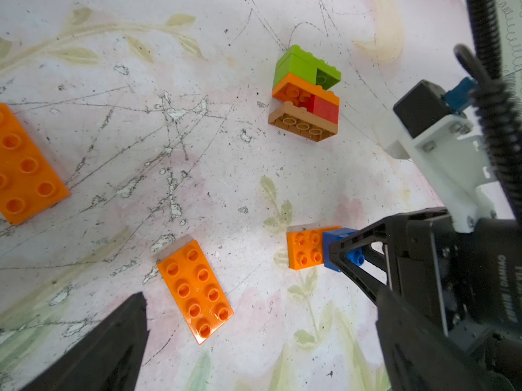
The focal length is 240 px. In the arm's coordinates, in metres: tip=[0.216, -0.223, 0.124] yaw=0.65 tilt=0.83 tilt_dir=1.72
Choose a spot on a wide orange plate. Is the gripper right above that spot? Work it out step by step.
Wide orange plate: pixel (1, 163)
Going straight down, the gripper lands at: (200, 270)
Offset right in the picture ≈ -0.122 m
Offset up in the picture ≈ 0.064 m
Picture right, in the arm's axes = (cos(yaw), sin(yaw)) = (cos(0.65), sin(0.65)) = (0.796, 0.605)
Picture up, in the arm's axes = (-sin(yaw), cos(yaw)) = (-0.605, 0.796)
Move = offset right × picture right + offset up × picture up = -0.122 × (0.796, 0.605) + 0.064 × (-0.605, 0.796) = (-0.136, -0.023) m
Goal = tip + move = (0.216, -0.223) + (-0.136, -0.023) = (0.080, -0.246) m
Length of the move = √((-0.136)² + (-0.023)²) = 0.138 m
Lined up (within 0.02 m)? 0.138 ≥ 0.02, so no
